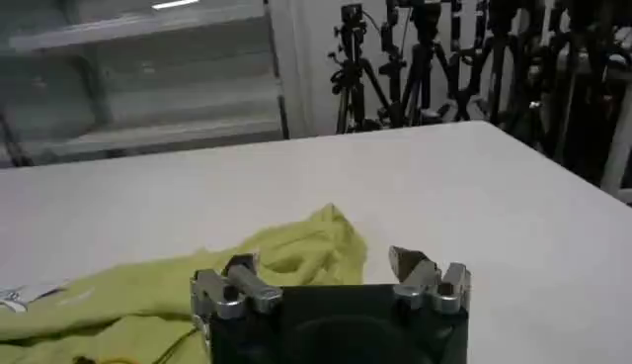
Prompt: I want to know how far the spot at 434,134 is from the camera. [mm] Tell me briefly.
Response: Relative to the camera, the spot at 434,134 sits at a depth of 617 mm.

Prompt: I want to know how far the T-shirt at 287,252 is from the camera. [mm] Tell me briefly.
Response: Relative to the camera, the T-shirt at 287,252 sits at a depth of 301 mm.

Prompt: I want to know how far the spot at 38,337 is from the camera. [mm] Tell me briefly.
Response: Relative to the camera, the spot at 38,337 sits at a depth of 272 mm.

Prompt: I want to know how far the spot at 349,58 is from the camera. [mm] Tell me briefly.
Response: Relative to the camera, the spot at 349,58 sits at a depth of 1188 mm.

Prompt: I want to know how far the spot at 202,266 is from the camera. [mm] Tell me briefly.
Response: Relative to the camera, the spot at 202,266 sits at a depth of 326 mm.

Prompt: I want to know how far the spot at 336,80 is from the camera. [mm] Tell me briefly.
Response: Relative to the camera, the spot at 336,80 sits at a depth of 1362 mm.

